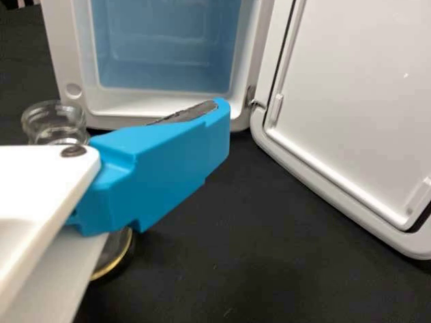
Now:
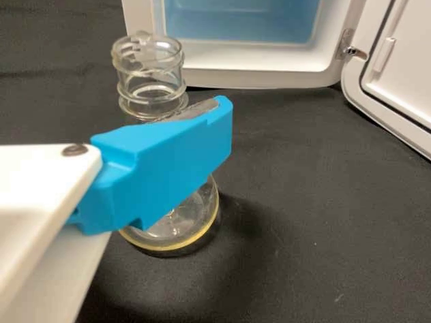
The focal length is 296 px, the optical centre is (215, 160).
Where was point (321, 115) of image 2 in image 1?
[234, 155]
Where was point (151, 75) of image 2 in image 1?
[54, 133]
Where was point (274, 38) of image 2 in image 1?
[199, 88]
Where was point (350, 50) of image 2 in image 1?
[253, 103]
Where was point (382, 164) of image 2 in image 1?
[278, 196]
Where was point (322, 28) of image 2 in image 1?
[235, 83]
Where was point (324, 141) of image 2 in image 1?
[234, 177]
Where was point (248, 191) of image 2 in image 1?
[163, 224]
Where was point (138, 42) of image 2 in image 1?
[47, 106]
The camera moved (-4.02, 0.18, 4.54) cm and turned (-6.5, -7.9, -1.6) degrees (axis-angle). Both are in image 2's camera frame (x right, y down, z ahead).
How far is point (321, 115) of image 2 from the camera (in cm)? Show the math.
Same point in image 1: (234, 155)
Lens distortion: small
Without the rotation = (234, 155) rotated by (6.5, 7.9, 1.6) degrees = (277, 122)
Disparity in x = 277 - 321 = -44 px
Pixels from centre = 277 - 215 = 62 px
Depth = (focal length × move right - pixels from centre × move ahead) / disparity = (296 × (-4.02) - 62 × 4.54) / (-44) = (-1189.92 - 281.48) / (-44) = -1471.4 / (-44) = 33.4 cm
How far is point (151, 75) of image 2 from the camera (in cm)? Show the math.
Same point in image 1: (54, 133)
Lens distortion: small
Without the rotation = (54, 133) rotated by (6.5, 7.9, 1.6) degrees = (103, 98)
Disparity in x = 103 - 151 = -48 px
Pixels from centre = 103 - 215 = -112 px
Depth = (focal length × move right - pixels from centre × move ahead) / disparity = (296 × (-4.02) - (-112) × 4.54) / (-48) = (-1189.92 - (-508.48)) / (-48) = -681.44 / (-48) = 14.2 cm
